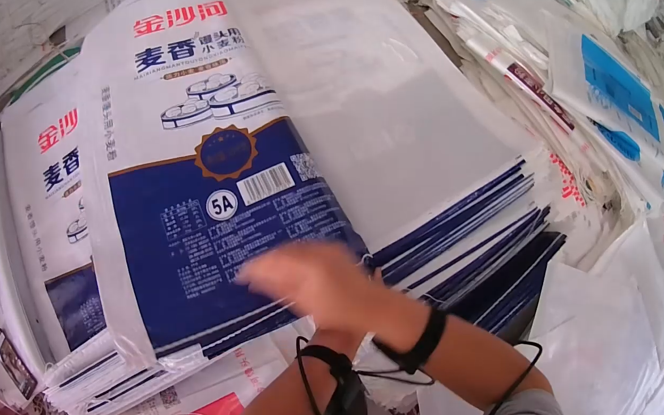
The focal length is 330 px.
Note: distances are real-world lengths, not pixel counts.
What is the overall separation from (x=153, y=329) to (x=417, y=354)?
0.321 meters

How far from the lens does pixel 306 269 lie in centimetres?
31.1

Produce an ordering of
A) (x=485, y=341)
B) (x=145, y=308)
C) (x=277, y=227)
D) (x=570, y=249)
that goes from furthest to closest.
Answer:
1. (x=570, y=249)
2. (x=277, y=227)
3. (x=145, y=308)
4. (x=485, y=341)

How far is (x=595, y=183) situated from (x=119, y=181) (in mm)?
1206

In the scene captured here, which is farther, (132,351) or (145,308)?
(145,308)

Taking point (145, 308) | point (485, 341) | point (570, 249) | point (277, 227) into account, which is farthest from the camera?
point (570, 249)

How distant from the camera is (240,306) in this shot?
0.397 metres

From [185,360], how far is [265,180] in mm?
291

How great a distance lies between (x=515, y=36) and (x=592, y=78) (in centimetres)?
28.7

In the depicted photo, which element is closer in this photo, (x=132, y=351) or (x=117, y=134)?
(x=132, y=351)

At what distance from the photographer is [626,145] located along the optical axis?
0.641 meters

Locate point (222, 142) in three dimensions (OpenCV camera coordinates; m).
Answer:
(-0.172, -0.101, 0.491)

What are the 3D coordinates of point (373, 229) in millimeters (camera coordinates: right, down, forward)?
(64, 34, 515)

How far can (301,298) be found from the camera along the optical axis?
0.314m

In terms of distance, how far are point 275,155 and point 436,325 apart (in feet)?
1.084

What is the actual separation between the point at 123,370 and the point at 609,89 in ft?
4.571

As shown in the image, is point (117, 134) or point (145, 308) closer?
point (145, 308)

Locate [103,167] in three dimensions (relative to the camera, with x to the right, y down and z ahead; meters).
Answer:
(-0.362, -0.060, 0.426)

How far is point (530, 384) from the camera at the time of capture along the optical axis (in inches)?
10.95

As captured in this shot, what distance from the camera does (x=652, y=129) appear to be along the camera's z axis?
0.672 meters

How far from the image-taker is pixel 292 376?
344 millimetres

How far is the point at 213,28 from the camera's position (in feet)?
1.932

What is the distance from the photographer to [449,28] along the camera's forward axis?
865mm
